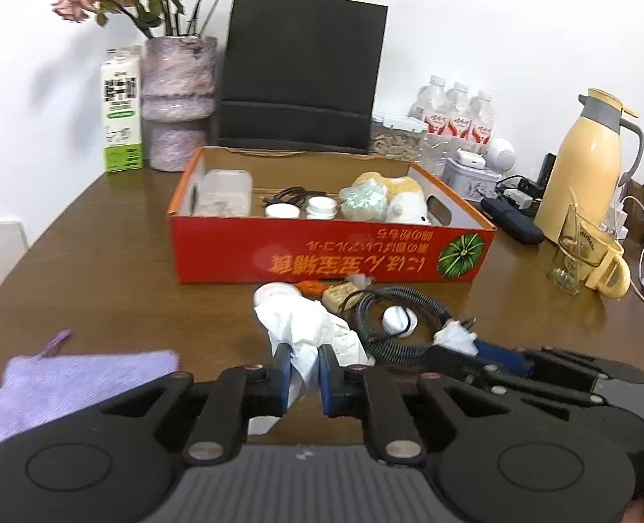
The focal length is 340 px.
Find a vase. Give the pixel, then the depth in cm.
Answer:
[178,102], 46.3 cm

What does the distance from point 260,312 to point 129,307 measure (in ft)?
0.55

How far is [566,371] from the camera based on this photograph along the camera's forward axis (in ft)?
0.52

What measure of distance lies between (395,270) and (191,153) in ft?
1.34

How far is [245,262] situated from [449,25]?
648 mm

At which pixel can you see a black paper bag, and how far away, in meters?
(304, 66), 0.478 meters

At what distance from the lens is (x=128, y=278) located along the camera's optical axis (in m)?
0.29

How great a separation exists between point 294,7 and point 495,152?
515mm

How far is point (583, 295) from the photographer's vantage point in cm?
39.2

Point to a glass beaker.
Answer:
(573, 256)

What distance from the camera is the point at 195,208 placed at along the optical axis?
371mm

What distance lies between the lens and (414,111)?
635 mm

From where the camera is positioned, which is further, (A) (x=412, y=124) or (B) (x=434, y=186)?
(A) (x=412, y=124)

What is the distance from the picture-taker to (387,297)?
0.983ft

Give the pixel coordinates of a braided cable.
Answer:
(398, 353)

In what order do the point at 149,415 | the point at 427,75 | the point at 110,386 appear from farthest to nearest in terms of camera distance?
the point at 427,75
the point at 110,386
the point at 149,415

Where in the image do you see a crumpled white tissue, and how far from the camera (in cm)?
(300, 324), 15.1 cm

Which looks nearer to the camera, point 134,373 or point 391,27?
point 134,373

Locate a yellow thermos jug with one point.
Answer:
[589, 165]

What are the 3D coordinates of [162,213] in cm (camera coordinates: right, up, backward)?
(-20.9, 6.5, -40.7)

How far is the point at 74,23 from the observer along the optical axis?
0.41 meters

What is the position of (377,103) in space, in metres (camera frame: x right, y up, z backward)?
(0.115, 0.324, -0.633)

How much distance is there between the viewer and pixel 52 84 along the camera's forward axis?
471mm
